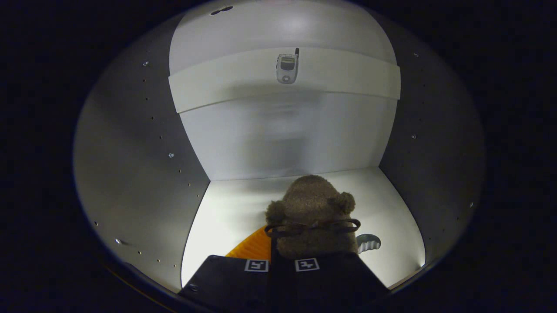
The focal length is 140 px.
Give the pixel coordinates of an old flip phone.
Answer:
(287, 67)

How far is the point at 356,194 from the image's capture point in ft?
0.683

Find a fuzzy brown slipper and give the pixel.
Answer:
[314,217]

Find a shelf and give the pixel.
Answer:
(348,78)

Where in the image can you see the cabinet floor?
[226,208]

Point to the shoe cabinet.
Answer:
(130, 182)
